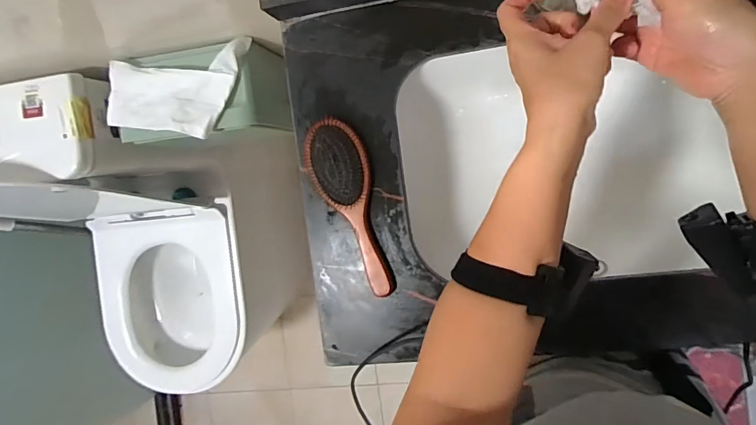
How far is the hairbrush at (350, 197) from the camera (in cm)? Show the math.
Opposite edges: (314, 123), (395, 288)
True size across the view ≈ 23.0 cm
Apparent size = √((395 - 314)² + (288 - 123)²) = 184 px
Focal length ≈ 440 px
Depth = focal length · true size / apparent size = 440 · 23.0 / 184 = 55.0 cm
